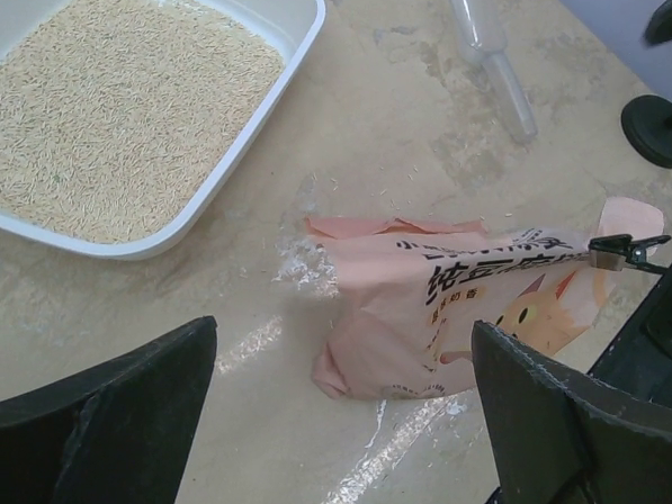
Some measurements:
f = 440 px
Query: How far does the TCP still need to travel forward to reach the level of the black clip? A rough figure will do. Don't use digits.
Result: Nine centimetres
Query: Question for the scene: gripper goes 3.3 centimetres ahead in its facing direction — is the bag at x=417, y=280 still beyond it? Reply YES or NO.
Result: YES
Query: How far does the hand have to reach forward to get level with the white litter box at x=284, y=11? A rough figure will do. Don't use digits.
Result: Forty-three centimetres
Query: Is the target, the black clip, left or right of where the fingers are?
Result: Right
